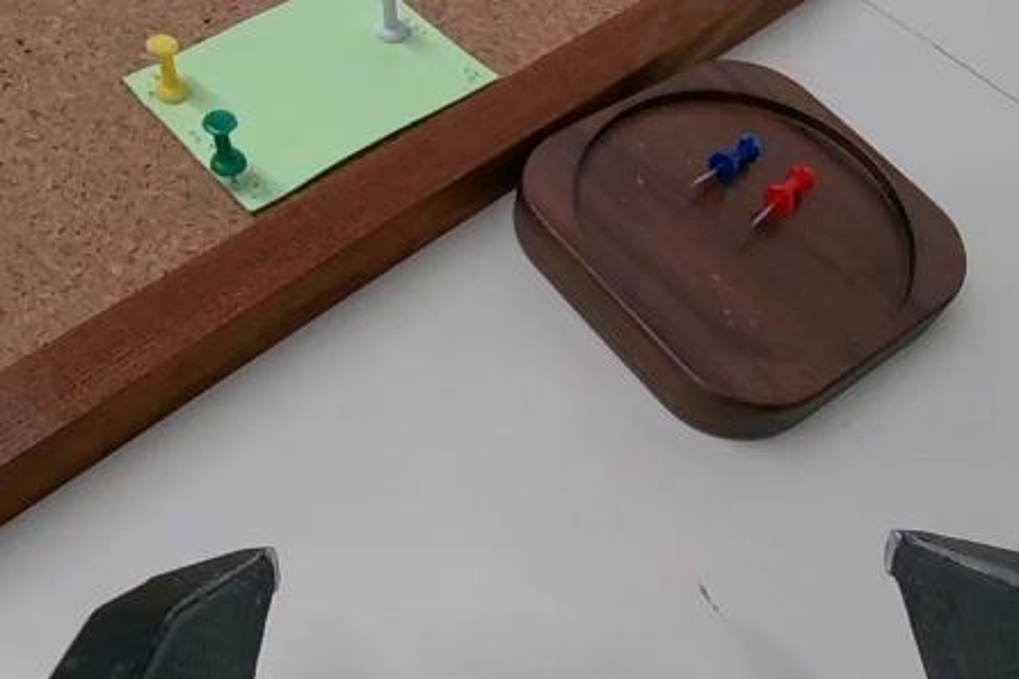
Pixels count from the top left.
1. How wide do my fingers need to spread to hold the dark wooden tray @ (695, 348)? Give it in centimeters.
around 8.8 centimeters
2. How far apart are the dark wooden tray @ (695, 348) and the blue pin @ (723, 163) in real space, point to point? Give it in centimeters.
around 5.3 centimeters
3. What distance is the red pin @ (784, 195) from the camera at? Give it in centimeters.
around 21.1 centimeters
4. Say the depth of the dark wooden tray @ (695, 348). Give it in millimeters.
around 191 millimeters
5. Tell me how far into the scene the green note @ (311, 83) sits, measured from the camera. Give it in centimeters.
around 21.1 centimeters
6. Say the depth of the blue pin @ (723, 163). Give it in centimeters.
around 21.2 centimeters
